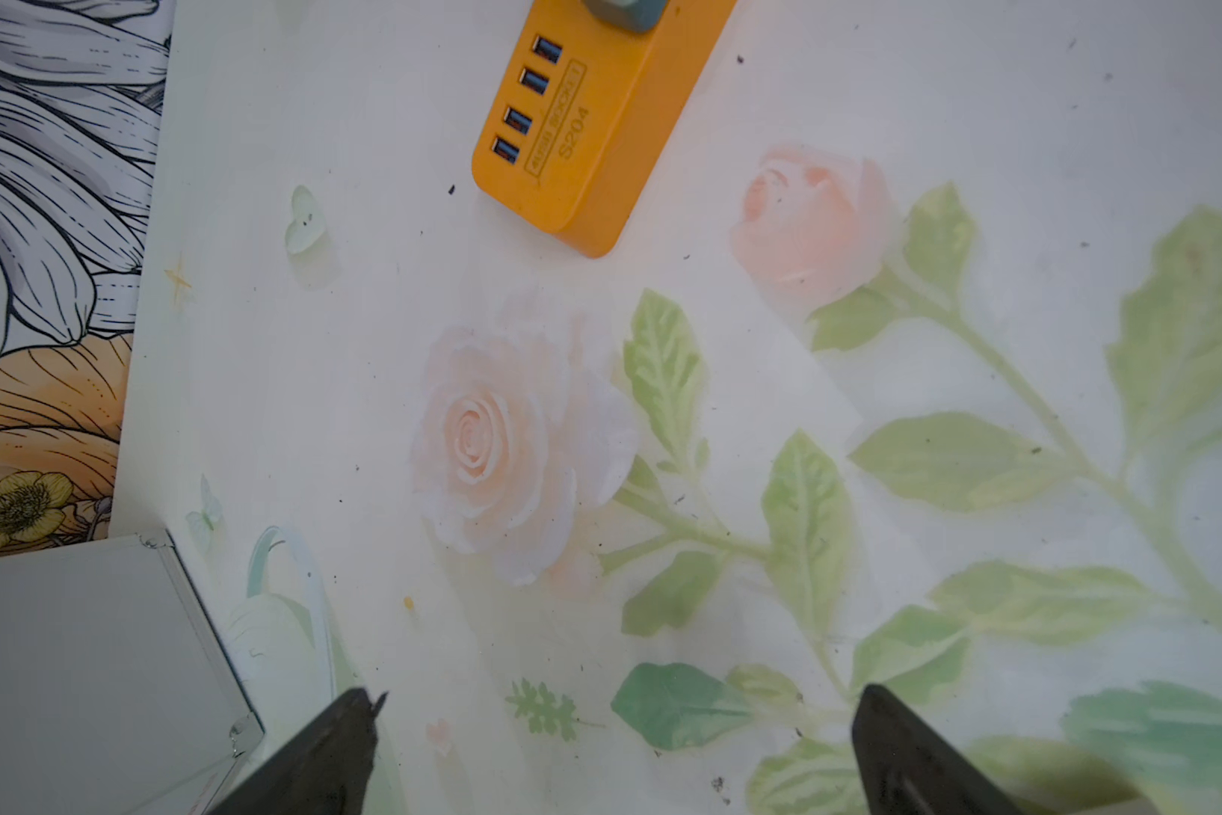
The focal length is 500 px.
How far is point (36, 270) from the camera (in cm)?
34.3
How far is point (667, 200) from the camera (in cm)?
18.0
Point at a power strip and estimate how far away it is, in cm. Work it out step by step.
Position in the image: (598, 85)
Endpoints: (513, 53), (670, 132)
Size in the image = sqrt((670 - 513)**2 + (132 - 53)**2) = 176 px
Real size ~ 5.8 cm
Depth = focal length * real size / size in the image = 500 * 5.8 / 176 = 16.5 cm
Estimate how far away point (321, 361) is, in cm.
27.3
